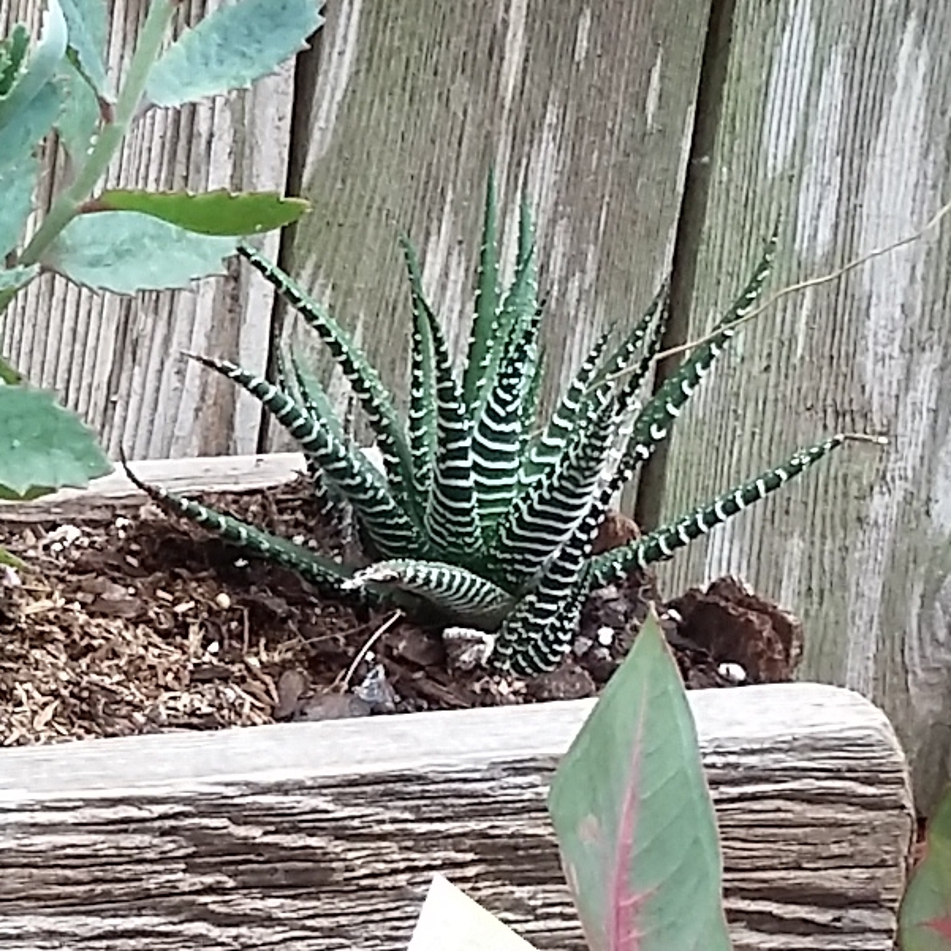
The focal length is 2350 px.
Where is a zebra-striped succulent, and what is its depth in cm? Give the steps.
Location: (489, 458)
Edges: (143, 486), (841, 439)
Span in the image = √((841 - 143)² + (486 - 439)²) = 700 px
Physical span ≈ 14.5 cm
Distance = focal length × physical span / span in the image = 2350 × 14.5 / 700 = 48.7 cm
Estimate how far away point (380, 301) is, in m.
0.613
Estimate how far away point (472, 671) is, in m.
0.478
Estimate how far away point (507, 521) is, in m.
0.486
